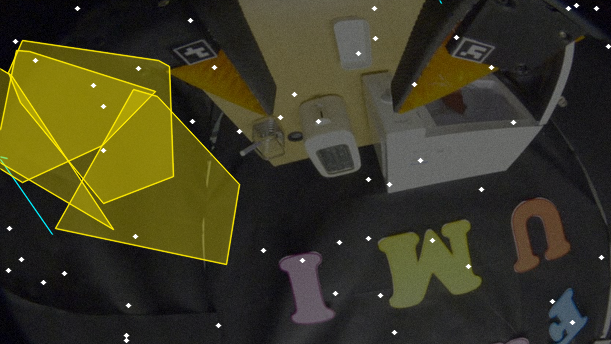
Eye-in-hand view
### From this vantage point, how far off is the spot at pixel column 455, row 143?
42.0 centimetres.

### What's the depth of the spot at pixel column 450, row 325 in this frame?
54.7 centimetres or so.

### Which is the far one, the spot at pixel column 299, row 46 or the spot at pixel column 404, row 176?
That would be the spot at pixel column 404, row 176.

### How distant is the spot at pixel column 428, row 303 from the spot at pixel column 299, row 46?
Somewhere around 97.9 centimetres.

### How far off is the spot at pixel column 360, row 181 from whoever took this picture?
I'd say 89.8 centimetres.

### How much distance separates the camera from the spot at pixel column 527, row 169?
Its depth is about 65.3 centimetres.

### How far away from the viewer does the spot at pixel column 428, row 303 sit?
Estimated at 62.7 centimetres.

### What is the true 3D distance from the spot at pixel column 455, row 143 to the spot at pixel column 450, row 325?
It's about 73.4 centimetres.

